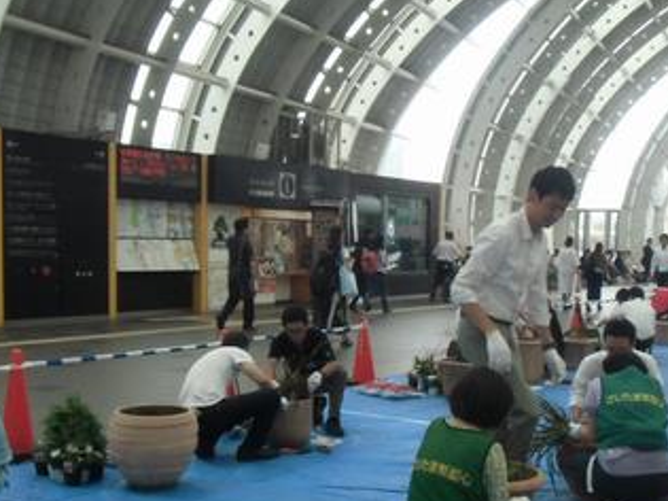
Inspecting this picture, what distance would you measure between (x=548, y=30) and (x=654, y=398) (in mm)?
21418

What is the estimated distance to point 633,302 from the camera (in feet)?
34.5

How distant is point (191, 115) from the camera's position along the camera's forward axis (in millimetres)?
21092

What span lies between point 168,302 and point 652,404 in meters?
14.7

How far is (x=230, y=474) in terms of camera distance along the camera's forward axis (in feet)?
20.5

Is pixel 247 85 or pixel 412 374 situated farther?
pixel 247 85

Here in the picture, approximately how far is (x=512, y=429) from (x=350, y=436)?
2544 millimetres

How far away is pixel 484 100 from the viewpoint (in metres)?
26.6

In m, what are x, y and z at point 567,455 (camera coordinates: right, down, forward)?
(1.41, 1.24, 5.47)

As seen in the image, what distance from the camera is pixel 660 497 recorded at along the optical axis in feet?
16.5

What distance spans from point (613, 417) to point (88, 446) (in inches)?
130

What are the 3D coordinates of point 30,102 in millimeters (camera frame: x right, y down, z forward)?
(-5544, -2655, 18102)

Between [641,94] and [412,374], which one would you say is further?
[641,94]

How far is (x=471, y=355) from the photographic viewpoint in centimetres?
516

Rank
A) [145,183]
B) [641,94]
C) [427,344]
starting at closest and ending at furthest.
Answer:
[427,344] < [145,183] < [641,94]

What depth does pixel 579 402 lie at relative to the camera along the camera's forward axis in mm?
5370

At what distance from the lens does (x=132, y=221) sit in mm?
17811

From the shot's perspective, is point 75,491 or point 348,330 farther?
point 348,330

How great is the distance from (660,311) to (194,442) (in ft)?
36.3

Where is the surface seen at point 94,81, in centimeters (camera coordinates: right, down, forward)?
(-457, -319, 1887)

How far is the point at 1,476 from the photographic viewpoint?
201 inches

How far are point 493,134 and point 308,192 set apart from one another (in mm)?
9866

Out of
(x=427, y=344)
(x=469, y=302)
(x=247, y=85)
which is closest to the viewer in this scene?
(x=469, y=302)
